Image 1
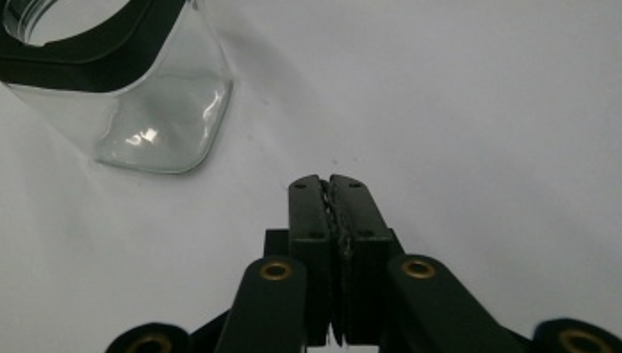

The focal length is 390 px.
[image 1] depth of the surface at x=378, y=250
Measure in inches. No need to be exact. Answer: 3 inches
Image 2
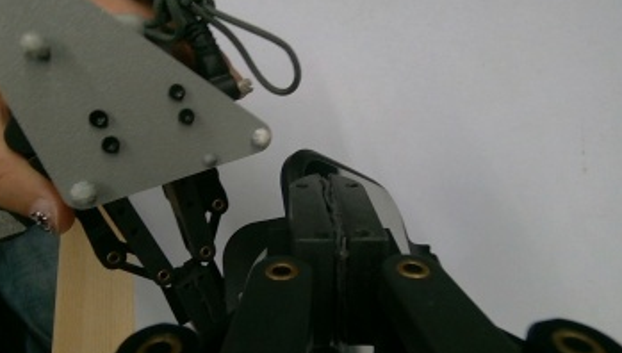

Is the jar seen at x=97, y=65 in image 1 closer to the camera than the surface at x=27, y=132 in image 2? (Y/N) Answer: N
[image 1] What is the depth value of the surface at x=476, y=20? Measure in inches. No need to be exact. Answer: 9 inches
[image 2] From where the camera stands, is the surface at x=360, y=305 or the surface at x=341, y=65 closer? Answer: the surface at x=360, y=305
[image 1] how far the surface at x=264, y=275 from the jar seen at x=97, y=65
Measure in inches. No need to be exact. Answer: 4 inches
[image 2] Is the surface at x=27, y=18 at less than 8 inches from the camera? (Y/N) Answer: Y
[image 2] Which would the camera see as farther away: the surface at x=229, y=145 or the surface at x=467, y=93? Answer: the surface at x=467, y=93
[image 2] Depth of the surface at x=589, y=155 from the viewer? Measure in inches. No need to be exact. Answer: 11 inches
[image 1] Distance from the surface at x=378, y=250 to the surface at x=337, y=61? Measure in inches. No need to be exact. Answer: 7 inches
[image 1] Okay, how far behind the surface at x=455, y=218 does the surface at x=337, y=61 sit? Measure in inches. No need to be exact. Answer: 2 inches
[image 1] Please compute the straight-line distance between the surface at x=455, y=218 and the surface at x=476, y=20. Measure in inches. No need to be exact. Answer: 5 inches
